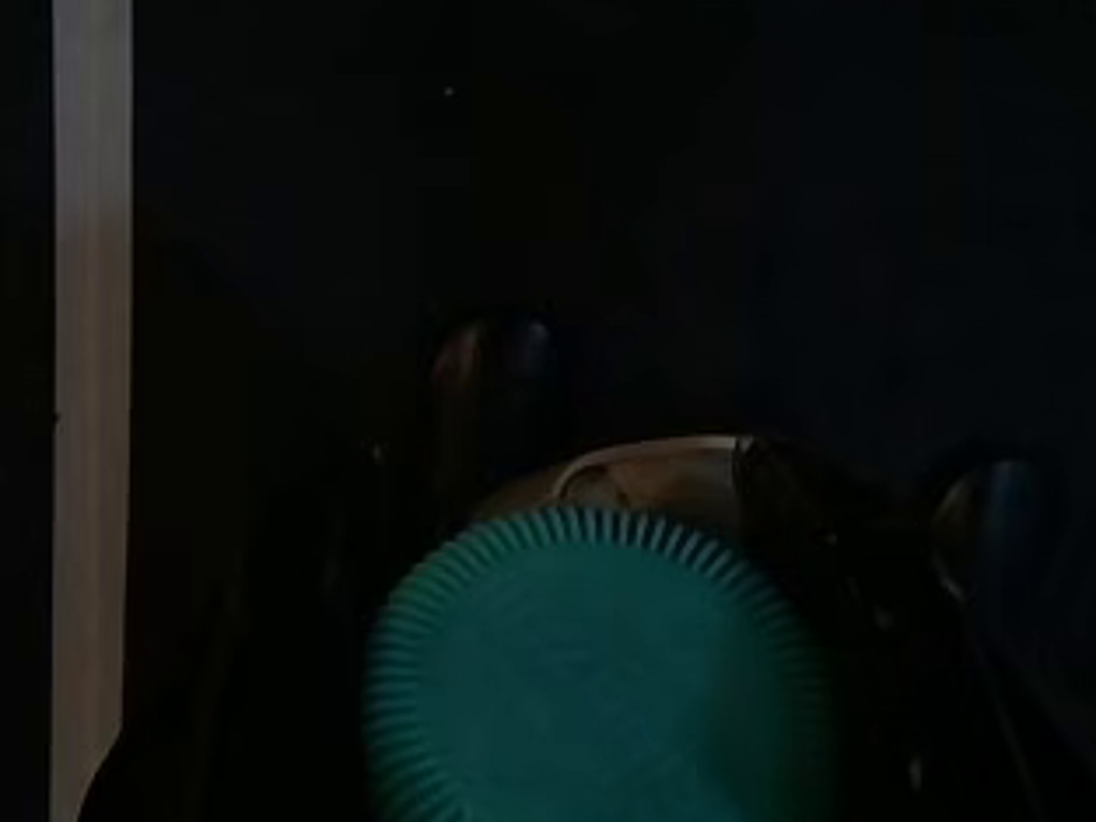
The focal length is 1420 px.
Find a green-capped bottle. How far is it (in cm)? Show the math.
Position in the image: (593, 767)
Opposite edges: (369, 781), (835, 781)
Size in the image = 835 - 369 = 466 px
Physical size ~ 2.7 cm
Depth = focal length * physical size / size in the image = 1420 * 2.7 / 466 = 8.2 cm
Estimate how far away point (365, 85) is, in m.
0.590
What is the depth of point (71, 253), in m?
0.578
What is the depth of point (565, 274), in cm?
60.6
